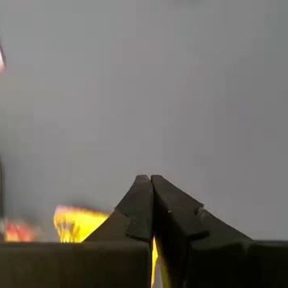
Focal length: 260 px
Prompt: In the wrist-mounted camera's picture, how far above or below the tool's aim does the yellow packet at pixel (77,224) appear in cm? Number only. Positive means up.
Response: -6.0

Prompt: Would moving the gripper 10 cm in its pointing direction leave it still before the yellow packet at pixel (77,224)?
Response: no

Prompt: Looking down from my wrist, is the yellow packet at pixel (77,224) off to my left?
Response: yes

